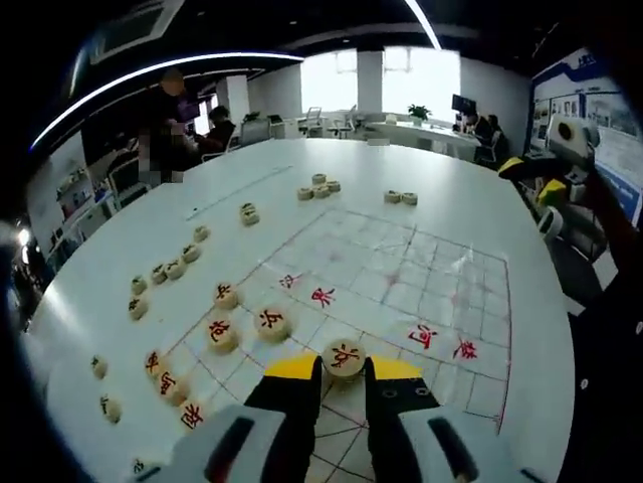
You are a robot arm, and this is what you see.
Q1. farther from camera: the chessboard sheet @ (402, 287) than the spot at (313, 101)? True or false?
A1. false

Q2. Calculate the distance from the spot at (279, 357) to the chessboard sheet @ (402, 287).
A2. about 11.6 centimeters

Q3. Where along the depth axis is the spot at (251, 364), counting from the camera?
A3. about 12.7 centimeters

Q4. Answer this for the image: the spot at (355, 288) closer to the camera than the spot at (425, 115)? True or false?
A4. true

